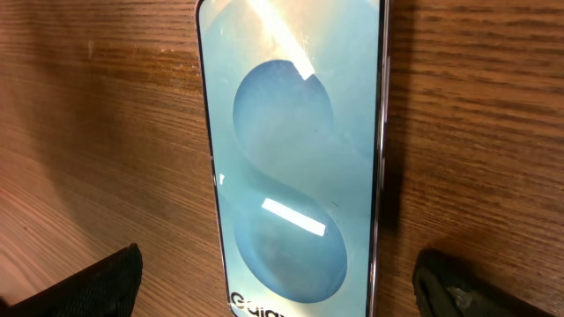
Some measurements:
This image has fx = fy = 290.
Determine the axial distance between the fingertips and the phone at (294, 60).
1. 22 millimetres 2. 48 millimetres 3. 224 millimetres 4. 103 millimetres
1. 22 millimetres
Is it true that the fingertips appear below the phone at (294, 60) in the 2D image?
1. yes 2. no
1. yes
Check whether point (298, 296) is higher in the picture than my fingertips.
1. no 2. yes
1. no
